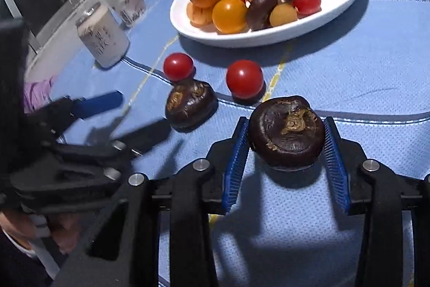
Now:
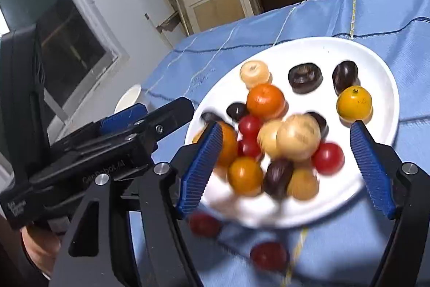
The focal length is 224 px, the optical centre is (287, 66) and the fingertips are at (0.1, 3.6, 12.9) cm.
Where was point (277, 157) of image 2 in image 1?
out of view
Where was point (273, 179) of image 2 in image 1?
[259, 2]
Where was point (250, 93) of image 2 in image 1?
out of view
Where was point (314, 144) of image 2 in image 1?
out of view
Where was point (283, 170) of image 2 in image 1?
out of view
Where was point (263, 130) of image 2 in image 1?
out of view
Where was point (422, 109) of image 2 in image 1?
out of view
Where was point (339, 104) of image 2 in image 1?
out of view
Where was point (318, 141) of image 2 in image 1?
out of view
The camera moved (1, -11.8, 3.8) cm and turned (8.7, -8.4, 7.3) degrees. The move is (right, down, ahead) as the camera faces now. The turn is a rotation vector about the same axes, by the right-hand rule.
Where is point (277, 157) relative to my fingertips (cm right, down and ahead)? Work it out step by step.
Same point in image 1: out of view, so can't triangulate
Depth: about 18.3 cm
Right of the camera: about -0.8 cm
Down from the camera: about 7.9 cm
Offset = (right, down, depth) - fingertips = (-0.8, 7.9, 18.3) - (0.1, 3.6, 12.9) = (-0.9, 4.3, 5.4) cm
Between the fingers? no
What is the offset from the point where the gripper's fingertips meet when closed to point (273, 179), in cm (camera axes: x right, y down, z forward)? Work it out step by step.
Same point in image 1: (259, 2)
Lens distortion: too large to triangulate
Depth: about 16.8 cm
Right of the camera: about -1.1 cm
Down from the camera: about 9.3 cm
Offset = (right, down, depth) - fingertips = (-1.1, 9.3, 16.8) - (0.1, 3.6, 12.9) = (-1.2, 5.7, 3.9) cm
Between the fingers? no
